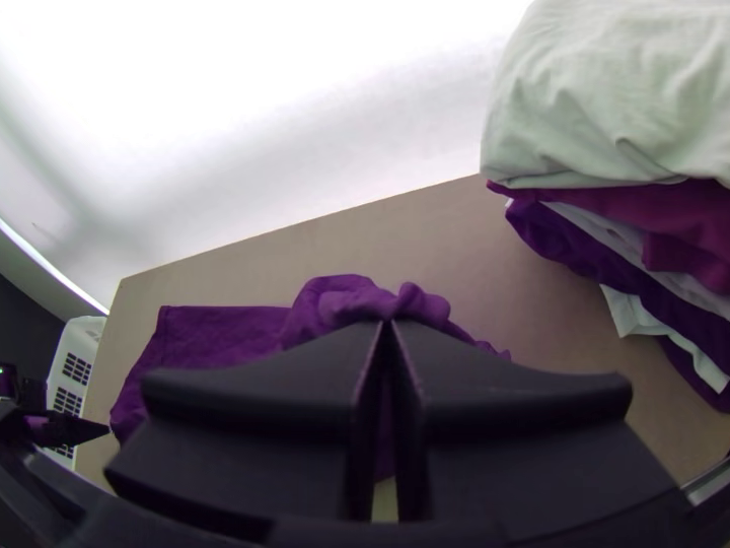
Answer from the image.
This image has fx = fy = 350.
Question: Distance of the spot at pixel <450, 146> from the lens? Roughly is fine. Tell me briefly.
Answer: 458mm.

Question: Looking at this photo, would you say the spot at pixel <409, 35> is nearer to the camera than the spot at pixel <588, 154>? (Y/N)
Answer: N

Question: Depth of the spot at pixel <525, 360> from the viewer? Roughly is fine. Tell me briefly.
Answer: About 282mm.

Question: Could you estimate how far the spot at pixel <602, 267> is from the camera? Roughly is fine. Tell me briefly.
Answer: About 222mm.

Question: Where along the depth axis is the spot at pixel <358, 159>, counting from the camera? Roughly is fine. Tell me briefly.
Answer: Close to 496mm.

